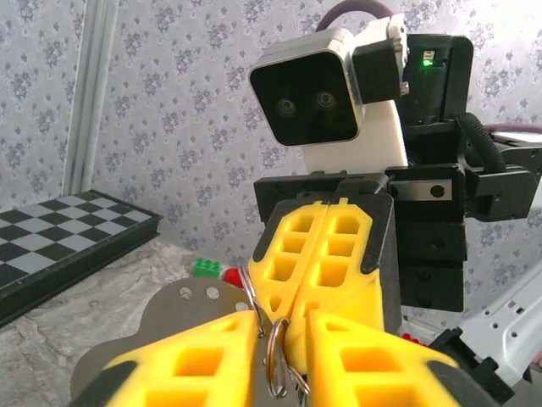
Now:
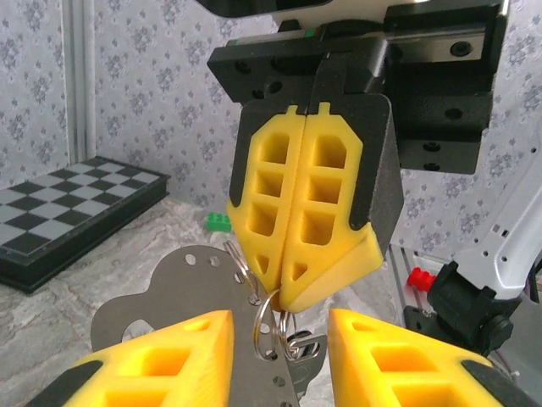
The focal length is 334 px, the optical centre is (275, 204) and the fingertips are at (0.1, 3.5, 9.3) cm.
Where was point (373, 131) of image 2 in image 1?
[380, 213]
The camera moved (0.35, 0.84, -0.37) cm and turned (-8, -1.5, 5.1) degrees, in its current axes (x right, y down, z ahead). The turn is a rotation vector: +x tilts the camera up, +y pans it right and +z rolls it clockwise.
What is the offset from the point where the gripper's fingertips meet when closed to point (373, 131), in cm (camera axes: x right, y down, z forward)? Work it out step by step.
In image 1: (380, 213)
Lens distortion: small
Without the rotation = (380, 213) rotated by (8, 1.5, -5.1) degrees = (389, 156)
Disparity in y = 156 - 131 = 25 px
Pixels from centre = 156 - 204 = -48 px
Depth = (focal length · move down - pixels from centre · move ahead) / disparity = (334 · 0.84 - (-48) · (-0.37)) / 25 = (280.56 - 17.76) / 25 = 262.8 / 25 = 10.5 cm
Right of the camera = (x - centre x) · depth / focal length = (373 - 275) · 10.5 / 334 = 3.1 cm
Down from the camera = (y - centre y) · depth / focal length = (131 - 204) · 10.5 / 334 = -2.3 cm
From the fingertips = (right, down, depth) - fingertips = (3.1, -2.3, 10.5) - (0.1, 3.5, 9.3) = (3.0, -5.8, 1.2) cm
If I closed now, would that point be between the fingertips? no
